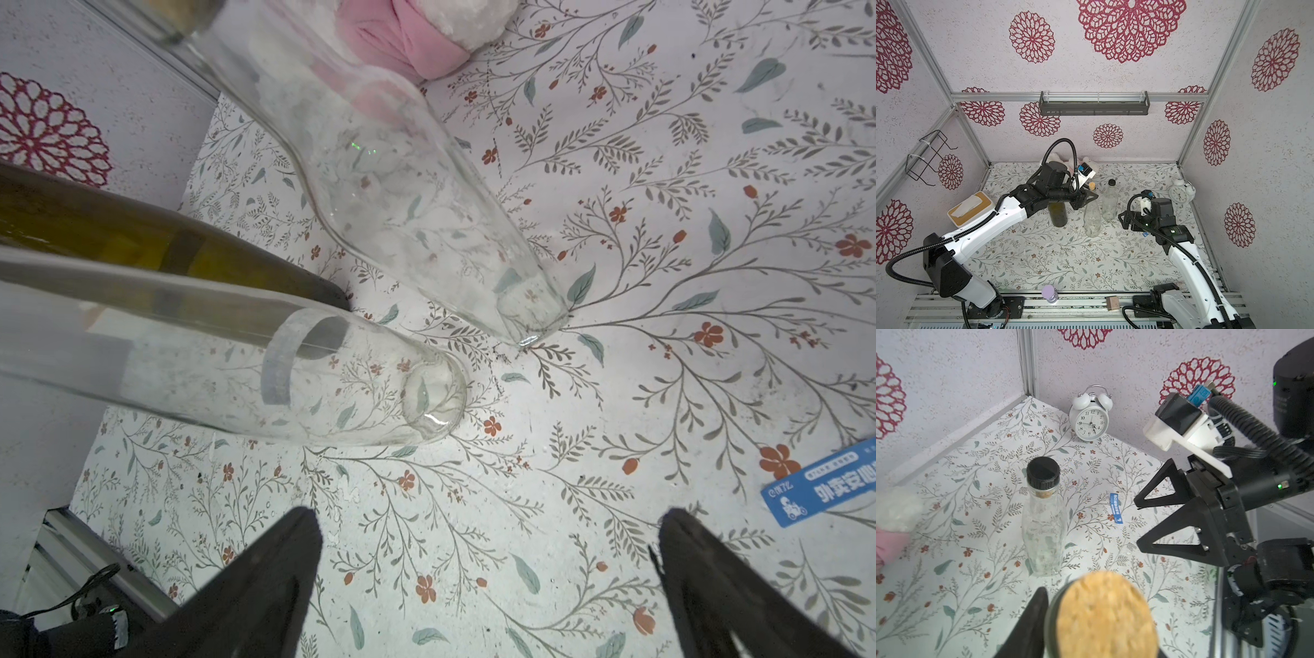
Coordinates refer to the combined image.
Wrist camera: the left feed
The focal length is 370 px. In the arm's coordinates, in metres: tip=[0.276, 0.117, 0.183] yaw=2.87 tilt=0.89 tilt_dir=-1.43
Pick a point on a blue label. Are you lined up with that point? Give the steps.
Blue label: pixel (846, 476)
Spot straight below the gripper: (608, 488)
Offset right in the picture ~ 0.124 m
Offset up in the picture ~ 0.009 m
Picture right, in the arm's axes = (cos(yaw), sin(yaw)) = (cos(2.87), sin(2.87)) = (-0.963, 0.268)
Picture up, in the arm's axes = (-sin(yaw), cos(yaw)) = (-0.268, -0.963)
Move = offset right * picture right + offset up * picture up = 0.124 * (-0.963, 0.268) + 0.009 * (-0.268, -0.963) = (-0.122, 0.025) m
Goal = tip + move = (0.276, 0.117) + (-0.122, 0.025) = (0.154, 0.142) m
Length of the move = sqrt((-0.122)**2 + 0.025**2) = 0.125 m
Lined up (within 0.02 m)? 0.125 >= 0.02, so no
